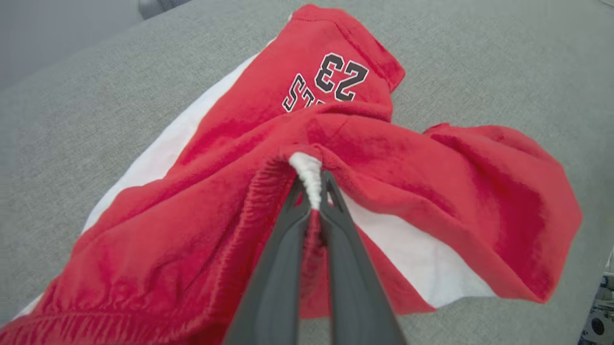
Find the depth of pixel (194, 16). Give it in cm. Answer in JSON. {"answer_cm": 23.5}
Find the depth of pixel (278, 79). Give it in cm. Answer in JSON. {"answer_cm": 16.5}
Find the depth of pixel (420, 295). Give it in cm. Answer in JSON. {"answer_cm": 13.6}
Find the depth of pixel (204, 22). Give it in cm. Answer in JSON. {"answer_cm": 23.0}
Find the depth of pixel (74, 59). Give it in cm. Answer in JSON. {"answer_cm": 20.7}
